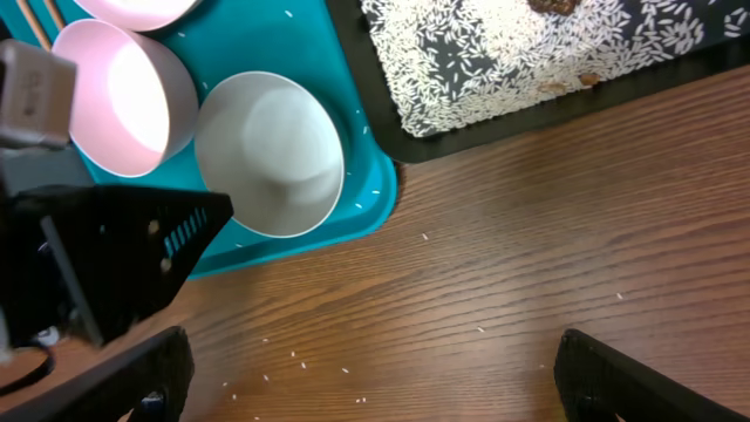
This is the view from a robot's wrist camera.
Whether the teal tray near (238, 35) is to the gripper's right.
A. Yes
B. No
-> B
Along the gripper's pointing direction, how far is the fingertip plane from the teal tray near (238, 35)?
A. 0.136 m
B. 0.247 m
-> B
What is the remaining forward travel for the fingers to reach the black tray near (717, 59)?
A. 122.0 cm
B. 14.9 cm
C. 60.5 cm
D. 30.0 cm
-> B
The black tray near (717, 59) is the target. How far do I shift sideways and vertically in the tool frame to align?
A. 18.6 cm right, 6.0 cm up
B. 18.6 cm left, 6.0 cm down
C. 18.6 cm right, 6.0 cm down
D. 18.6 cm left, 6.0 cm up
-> A
